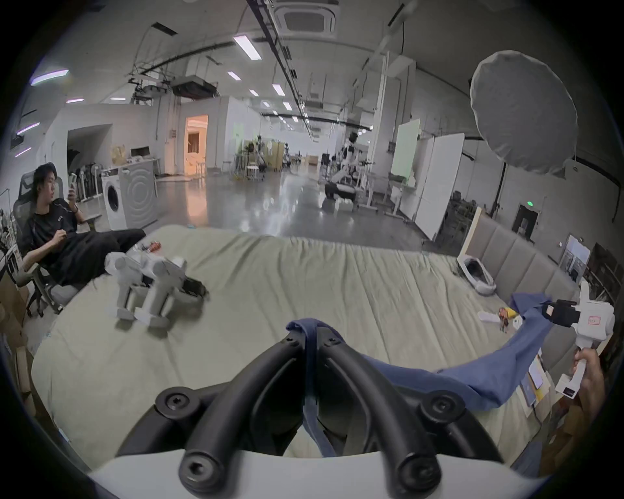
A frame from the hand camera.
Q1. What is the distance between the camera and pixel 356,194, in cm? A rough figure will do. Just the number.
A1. 383

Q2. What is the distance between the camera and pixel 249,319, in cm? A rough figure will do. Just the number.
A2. 46

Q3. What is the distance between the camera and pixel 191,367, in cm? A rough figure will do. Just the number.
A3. 30

